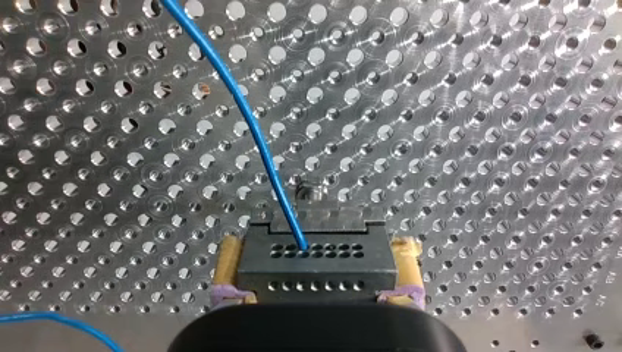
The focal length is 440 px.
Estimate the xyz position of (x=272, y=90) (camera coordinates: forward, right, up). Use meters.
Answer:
(0.234, -0.022, 0.052)

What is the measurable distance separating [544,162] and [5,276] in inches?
13.49

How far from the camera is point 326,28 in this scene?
221 millimetres

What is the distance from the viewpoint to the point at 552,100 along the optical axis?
241mm

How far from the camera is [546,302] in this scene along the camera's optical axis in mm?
308

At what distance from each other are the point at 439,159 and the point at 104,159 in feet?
0.628

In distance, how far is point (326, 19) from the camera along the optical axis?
21.9cm

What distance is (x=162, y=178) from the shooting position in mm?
257

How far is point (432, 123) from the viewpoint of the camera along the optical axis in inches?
9.65

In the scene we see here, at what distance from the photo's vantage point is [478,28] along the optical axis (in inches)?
8.76

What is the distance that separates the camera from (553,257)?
0.290 m

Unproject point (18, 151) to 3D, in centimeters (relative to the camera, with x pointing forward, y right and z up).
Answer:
(24.8, -16.5, 2.0)

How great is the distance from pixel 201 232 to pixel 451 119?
0.163 meters

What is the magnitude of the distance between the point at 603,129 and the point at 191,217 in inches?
9.60

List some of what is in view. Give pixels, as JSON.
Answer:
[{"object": "blue cable", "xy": [244, 110]}, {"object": "black connector", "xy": [319, 260]}]

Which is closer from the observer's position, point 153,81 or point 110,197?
point 153,81

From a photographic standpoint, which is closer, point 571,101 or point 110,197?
point 571,101

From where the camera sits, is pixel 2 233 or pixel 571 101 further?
pixel 2 233
